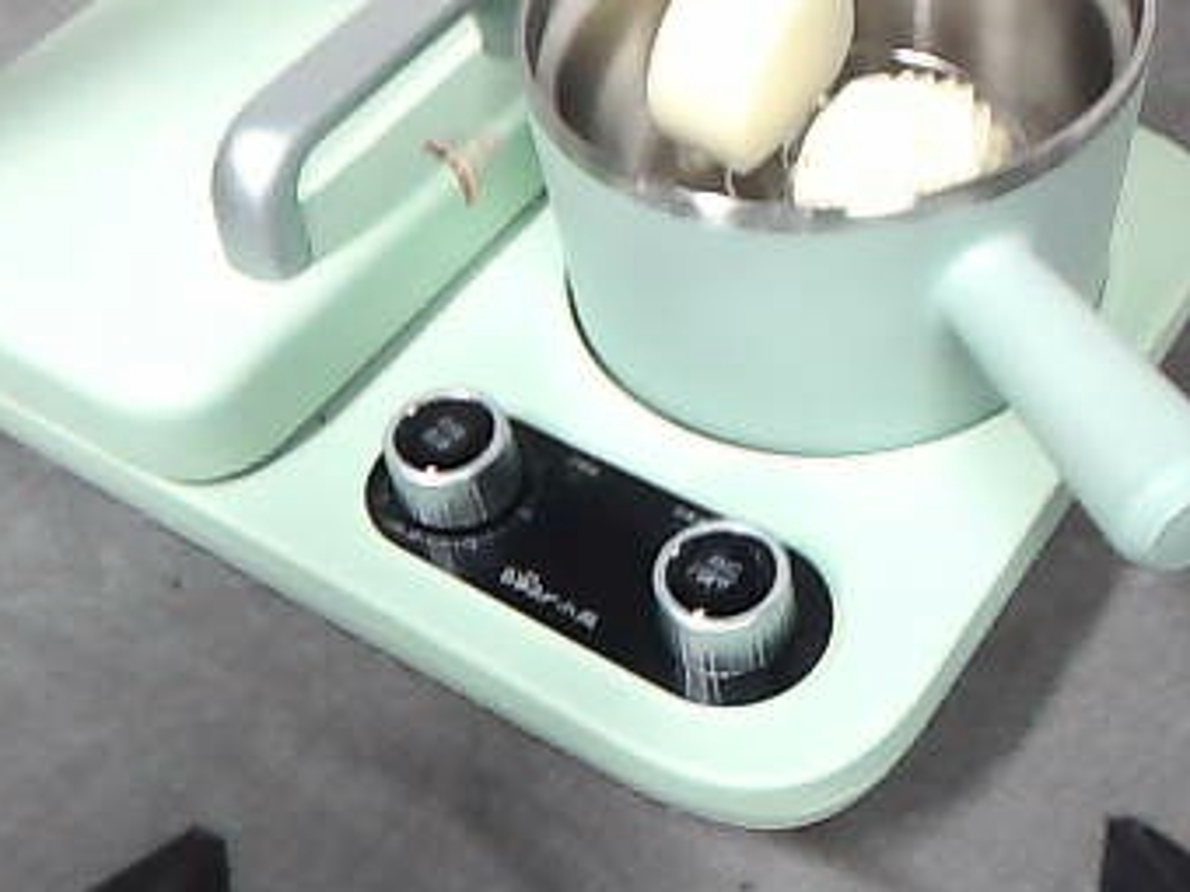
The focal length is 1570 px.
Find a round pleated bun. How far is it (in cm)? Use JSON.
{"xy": [897, 145], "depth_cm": 41.3}
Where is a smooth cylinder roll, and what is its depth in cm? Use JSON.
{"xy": [747, 50], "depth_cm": 41.6}
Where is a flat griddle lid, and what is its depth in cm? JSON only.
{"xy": [110, 225], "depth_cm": 44.3}
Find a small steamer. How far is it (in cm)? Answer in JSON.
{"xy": [827, 313], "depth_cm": 36.8}
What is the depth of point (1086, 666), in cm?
42.8
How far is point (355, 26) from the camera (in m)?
0.43
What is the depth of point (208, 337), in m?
0.41
